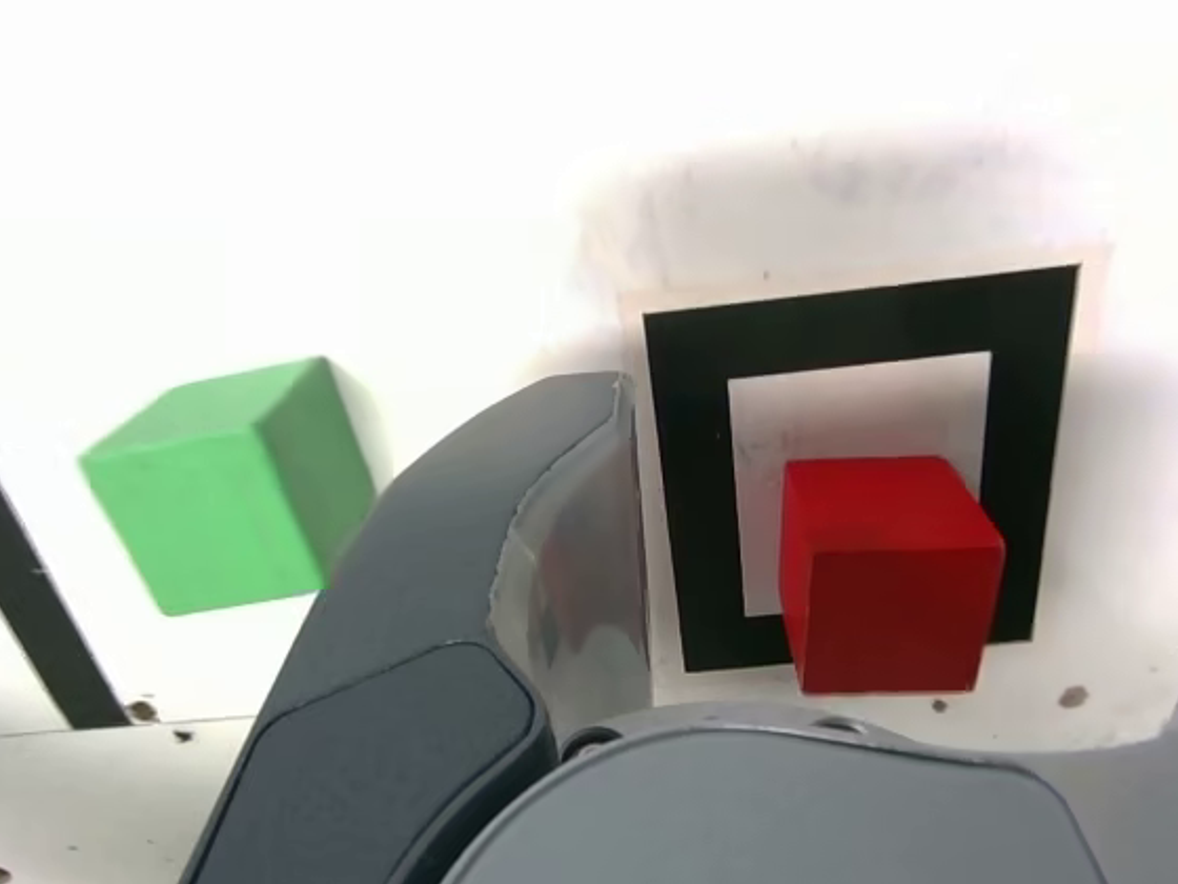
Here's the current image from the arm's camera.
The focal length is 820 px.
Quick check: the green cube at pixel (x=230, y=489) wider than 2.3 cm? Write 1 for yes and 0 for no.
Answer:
1
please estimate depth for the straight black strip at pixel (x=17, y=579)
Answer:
22.3 cm, roughly.
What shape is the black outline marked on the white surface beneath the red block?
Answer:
The black outline is square.
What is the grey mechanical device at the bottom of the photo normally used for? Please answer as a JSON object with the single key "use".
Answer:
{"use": "grasping and moving objects"}
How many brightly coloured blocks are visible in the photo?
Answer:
There are two brightly coloured blocks visible.
